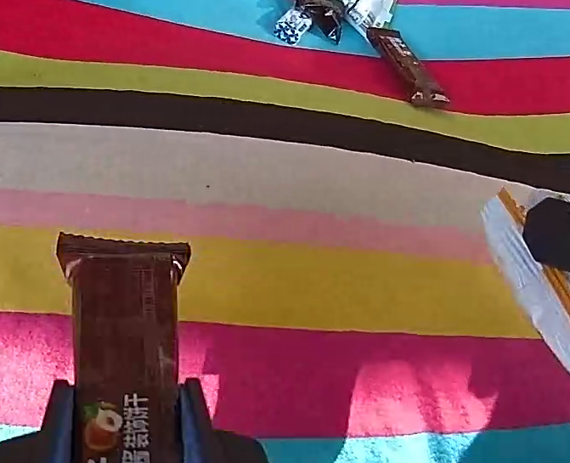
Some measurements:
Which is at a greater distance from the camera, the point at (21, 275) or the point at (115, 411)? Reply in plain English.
the point at (21, 275)
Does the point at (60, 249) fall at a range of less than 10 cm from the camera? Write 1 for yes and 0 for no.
0
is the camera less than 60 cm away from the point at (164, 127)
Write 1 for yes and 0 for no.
1
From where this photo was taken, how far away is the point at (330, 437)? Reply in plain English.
Looks like 15.3 cm.
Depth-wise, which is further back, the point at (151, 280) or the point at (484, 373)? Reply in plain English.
That's the point at (484, 373).
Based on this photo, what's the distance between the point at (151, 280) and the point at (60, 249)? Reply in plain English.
Just about 2.8 cm.
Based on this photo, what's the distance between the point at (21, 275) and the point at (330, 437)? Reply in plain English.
Around 11.9 cm, point to point.
